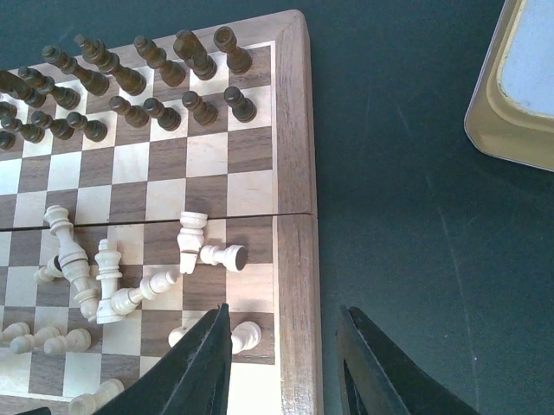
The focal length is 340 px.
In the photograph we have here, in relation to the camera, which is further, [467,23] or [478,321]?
[467,23]

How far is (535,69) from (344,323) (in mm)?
216

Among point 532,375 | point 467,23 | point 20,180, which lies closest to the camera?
point 532,375

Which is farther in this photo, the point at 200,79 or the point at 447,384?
the point at 200,79

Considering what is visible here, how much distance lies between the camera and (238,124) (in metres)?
0.23

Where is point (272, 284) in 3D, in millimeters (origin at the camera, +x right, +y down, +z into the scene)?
(-1, 45, 203)

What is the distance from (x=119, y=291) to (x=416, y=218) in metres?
0.19

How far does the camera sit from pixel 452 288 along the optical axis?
20.0 cm

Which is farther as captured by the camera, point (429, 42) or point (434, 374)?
point (429, 42)

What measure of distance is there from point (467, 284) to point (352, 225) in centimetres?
7.5

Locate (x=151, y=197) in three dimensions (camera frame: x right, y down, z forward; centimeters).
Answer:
(-8.5, -0.8, 23.6)

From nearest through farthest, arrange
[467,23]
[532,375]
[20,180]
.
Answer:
[532,375], [467,23], [20,180]

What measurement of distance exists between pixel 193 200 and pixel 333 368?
0.14 meters

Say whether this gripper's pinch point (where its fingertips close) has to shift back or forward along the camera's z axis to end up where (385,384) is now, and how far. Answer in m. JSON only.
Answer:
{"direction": "back", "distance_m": 0.039}

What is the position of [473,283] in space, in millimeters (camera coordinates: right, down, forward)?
(118, 44, 197)

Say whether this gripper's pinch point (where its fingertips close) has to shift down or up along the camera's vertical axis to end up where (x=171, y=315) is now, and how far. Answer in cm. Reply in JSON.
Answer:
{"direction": "down", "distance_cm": 3.6}

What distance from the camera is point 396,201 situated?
21.6cm

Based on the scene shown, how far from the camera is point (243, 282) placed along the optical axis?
0.21 meters

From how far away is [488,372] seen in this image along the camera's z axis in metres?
0.19

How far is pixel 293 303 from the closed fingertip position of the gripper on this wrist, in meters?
0.10

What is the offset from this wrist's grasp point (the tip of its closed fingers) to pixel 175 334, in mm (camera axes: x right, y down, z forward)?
(-57, 37, 92)

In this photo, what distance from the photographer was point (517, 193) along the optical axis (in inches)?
7.81

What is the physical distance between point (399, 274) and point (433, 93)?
4.71 inches

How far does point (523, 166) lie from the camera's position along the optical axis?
0.20 meters

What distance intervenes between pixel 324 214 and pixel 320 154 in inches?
1.67

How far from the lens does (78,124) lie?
9.29 inches

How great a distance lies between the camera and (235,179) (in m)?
0.22
